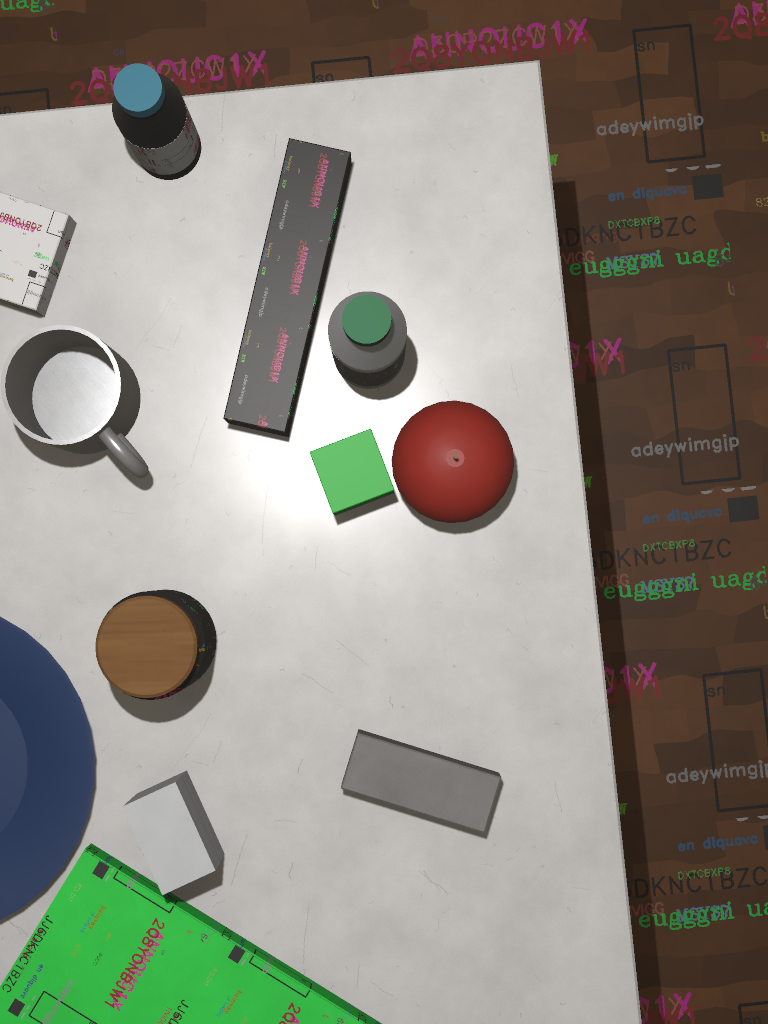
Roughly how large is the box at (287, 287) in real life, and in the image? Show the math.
Actual size ≈ 20.0 cm
Edge pixels: (255, 429), (321, 145)
Size in the image = sqrt((321 - 255)^2 + (429 - 145)^2) = 292 px
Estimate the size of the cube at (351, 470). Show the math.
Actual size ≈ 4.6 cm
Edge pixels: (340, 440), (364, 504)
Size in the image = sqrt((364 - 340)^2 + (504 - 440)^2) = 68 px
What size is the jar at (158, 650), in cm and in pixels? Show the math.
Actual size ≈ 6.8 cm
Edge pixels: (131, 595), (179, 691)
Size in the image = sqrt((179 - 131)^2 + (691 - 595)^2) = 107 px
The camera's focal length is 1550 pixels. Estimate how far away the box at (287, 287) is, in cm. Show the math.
Distance from the camera = focal length * actual size / size in the image = 1550 * 20.0 / 292 = 106.2 cm
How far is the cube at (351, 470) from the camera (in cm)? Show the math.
Distance from the camera = focal length * actual size / size in the image = 1550 * 4.6 / 68 = 104.9 cm
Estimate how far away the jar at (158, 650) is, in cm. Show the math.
Distance from the camera = focal length * actual size / size in the image = 1550 * 6.8 / 107 = 98.5 cm
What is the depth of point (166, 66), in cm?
178.3
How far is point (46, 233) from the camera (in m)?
1.062
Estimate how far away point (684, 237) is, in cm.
177.5
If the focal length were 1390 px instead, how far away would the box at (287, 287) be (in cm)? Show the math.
Distance from the camera = focal length * actual size / size in the image = 1390 * 20.0 / 292 = 95.2 cm
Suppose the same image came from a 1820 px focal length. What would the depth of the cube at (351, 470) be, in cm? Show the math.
Distance from the camera = focal length * actual size / size in the image = 1820 * 4.6 / 68 = 123.1 cm
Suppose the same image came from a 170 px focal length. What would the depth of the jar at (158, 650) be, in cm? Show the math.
Distance from the camera = focal length * actual size / size in the image = 170 * 6.8 / 107 = 10.8 cm
